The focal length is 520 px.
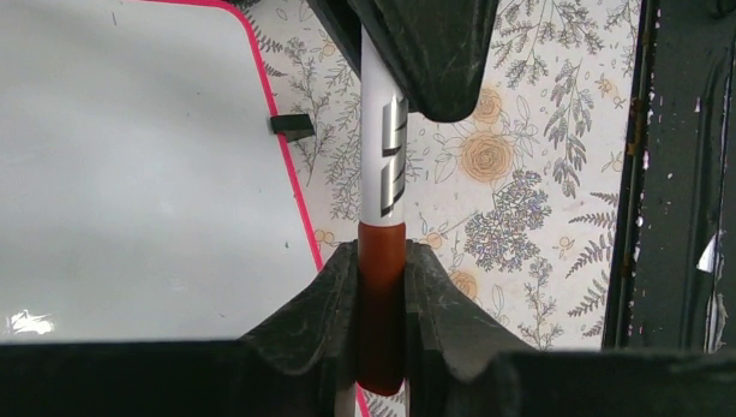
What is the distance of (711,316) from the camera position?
38.3 centimetres

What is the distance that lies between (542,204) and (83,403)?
1.311ft

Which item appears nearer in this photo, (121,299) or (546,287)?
(121,299)

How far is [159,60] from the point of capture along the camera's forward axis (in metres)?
0.343

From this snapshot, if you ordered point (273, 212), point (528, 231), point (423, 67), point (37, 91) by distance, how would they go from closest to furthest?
point (423, 67), point (37, 91), point (273, 212), point (528, 231)

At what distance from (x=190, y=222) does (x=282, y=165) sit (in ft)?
0.276

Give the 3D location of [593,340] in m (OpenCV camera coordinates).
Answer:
(0.177, 0.103, 0.396)

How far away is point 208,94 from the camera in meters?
0.361

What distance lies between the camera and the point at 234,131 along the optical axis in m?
0.369

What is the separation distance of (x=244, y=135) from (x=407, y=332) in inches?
11.96

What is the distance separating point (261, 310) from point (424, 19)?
0.290 m

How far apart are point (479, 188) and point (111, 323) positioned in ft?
0.880

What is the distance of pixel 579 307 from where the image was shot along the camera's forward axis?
39.7 cm

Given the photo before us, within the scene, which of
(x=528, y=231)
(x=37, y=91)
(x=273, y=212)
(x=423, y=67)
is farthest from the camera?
(x=528, y=231)

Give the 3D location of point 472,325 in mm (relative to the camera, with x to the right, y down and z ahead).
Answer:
(17, 19, 85)

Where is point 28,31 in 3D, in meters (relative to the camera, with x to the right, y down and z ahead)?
(-0.191, -0.100, 0.295)

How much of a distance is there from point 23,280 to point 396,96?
24.9 cm

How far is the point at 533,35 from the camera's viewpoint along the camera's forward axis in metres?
0.403

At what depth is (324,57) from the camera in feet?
1.375

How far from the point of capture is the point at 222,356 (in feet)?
0.121

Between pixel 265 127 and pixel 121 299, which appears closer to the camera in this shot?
pixel 121 299

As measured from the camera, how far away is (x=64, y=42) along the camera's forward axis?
307 millimetres

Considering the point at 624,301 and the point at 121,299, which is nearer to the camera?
the point at 121,299
